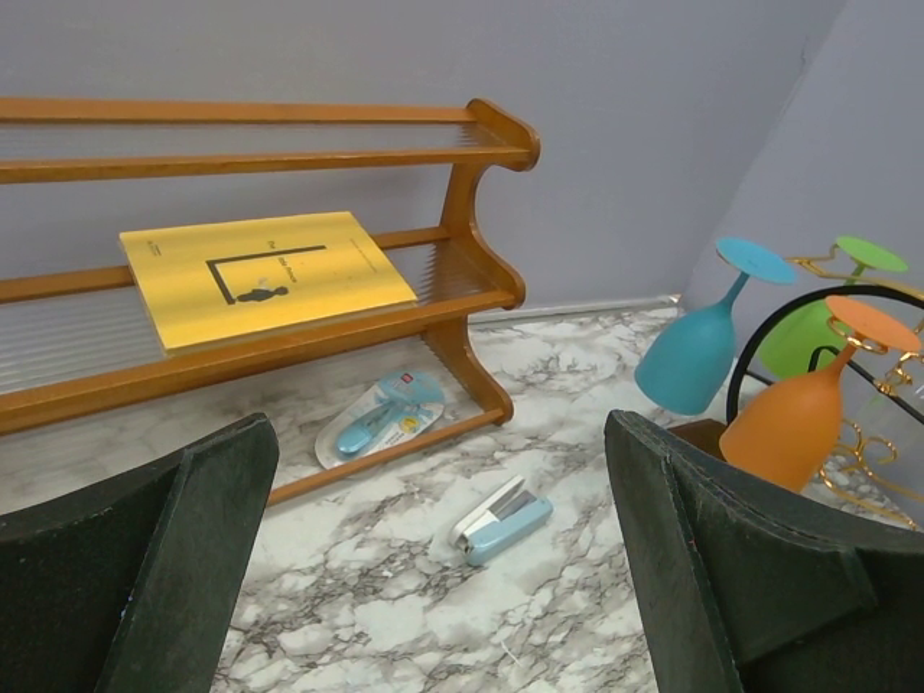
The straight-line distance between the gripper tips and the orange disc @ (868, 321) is 45 centimetres.
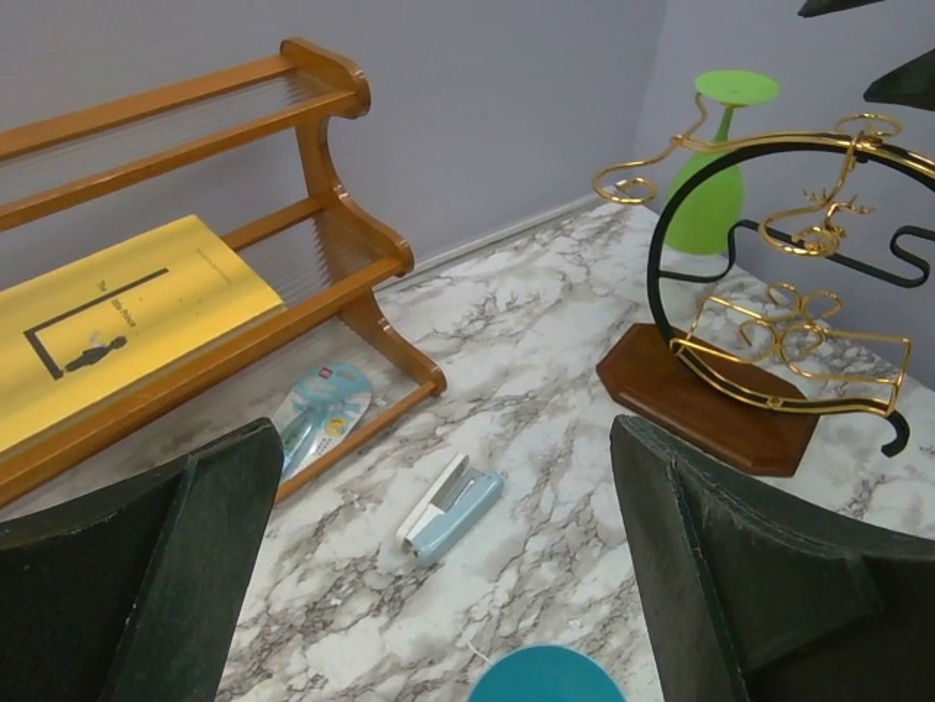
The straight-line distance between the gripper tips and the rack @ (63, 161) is 36 centimetres.
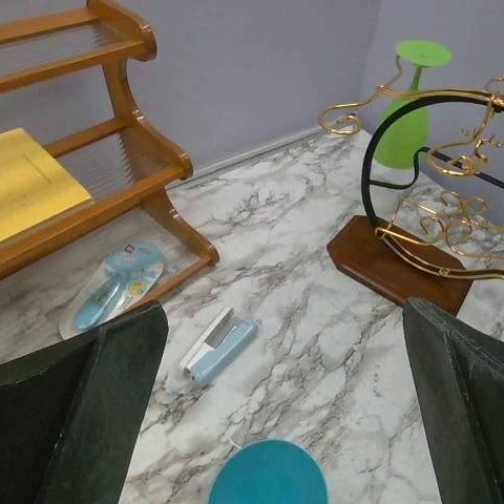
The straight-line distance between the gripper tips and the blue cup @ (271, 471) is 23 centimetres.
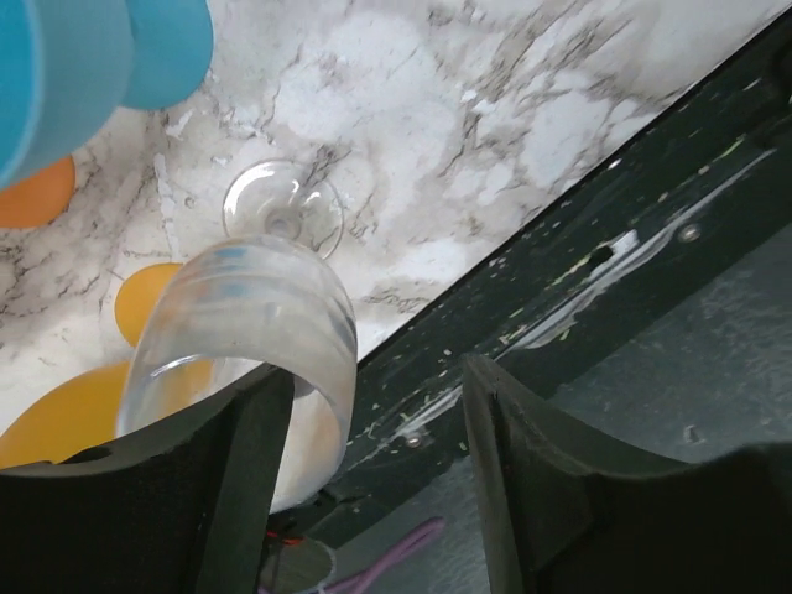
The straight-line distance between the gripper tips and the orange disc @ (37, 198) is 23 centimetres.
